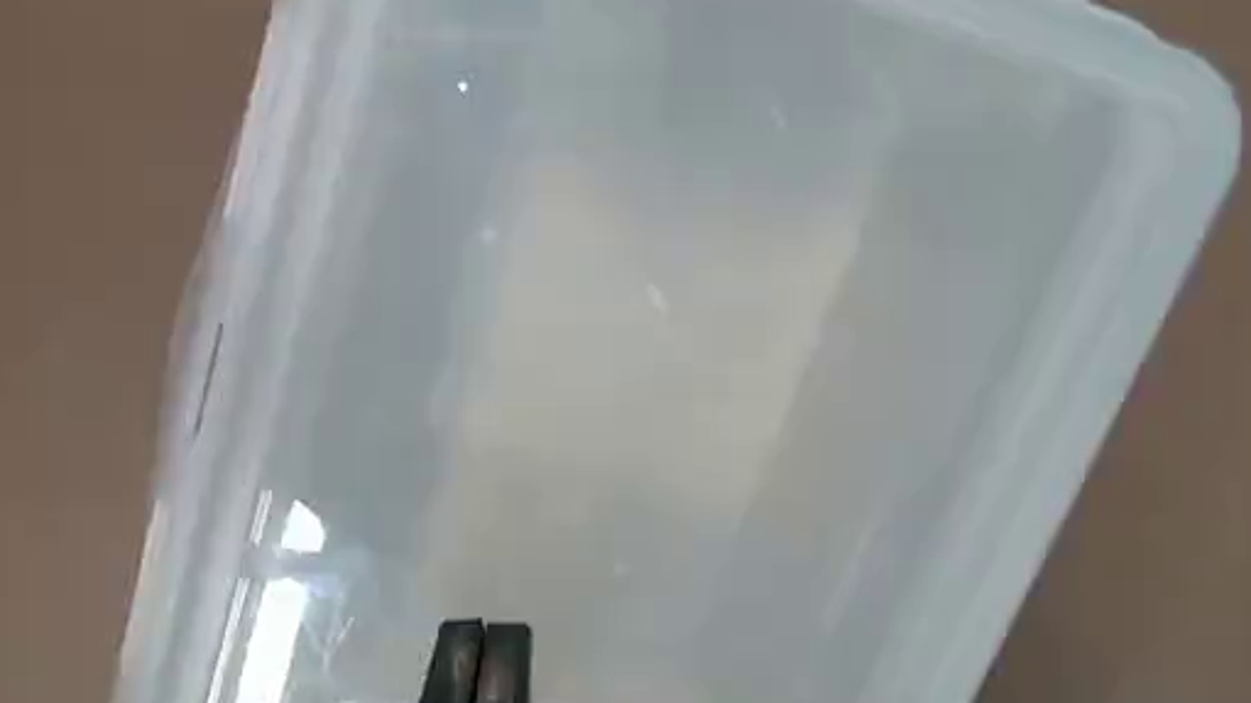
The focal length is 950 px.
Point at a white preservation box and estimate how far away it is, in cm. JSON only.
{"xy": [701, 248], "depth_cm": 27.6}
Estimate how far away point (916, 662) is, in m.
0.285
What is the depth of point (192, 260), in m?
0.283
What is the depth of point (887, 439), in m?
0.284
